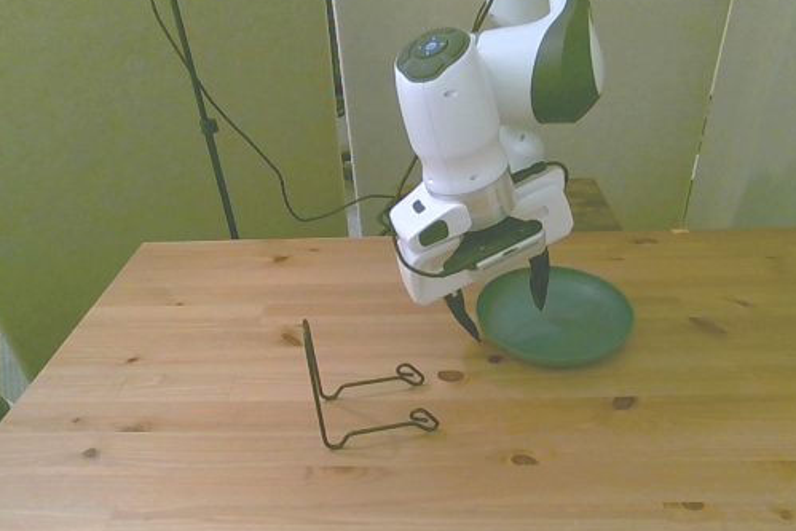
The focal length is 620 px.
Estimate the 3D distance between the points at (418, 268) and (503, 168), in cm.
13.4
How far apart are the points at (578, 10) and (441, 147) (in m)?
0.189
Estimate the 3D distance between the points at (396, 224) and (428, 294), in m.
0.088
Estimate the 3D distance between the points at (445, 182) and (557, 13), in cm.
19.4
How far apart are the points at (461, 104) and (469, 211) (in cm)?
10.9
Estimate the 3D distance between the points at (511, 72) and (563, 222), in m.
0.181
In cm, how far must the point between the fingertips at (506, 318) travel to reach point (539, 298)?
4.7
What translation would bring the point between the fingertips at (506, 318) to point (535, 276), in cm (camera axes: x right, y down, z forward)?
2.9, -5.1, -3.6
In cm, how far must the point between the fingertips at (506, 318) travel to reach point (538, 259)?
9.1
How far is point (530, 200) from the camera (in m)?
0.656
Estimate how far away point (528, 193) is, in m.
0.653
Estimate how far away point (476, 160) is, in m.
0.581
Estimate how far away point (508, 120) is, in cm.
62.7
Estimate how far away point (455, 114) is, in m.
0.546
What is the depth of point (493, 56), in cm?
59.6
